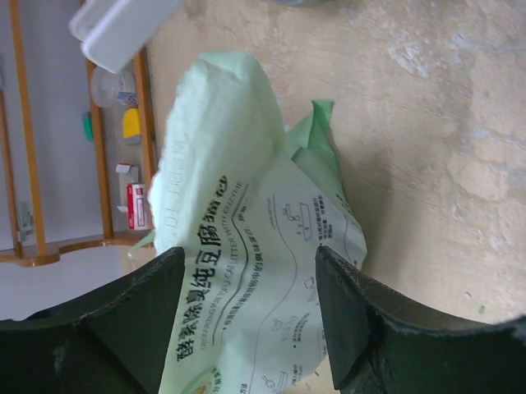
How far is the light green litter bag at x=247, y=194 from my fingertips?
A. 5 centimeters
B. 1 centimeter
C. 2 centimeters
D. 3 centimeters
-> D
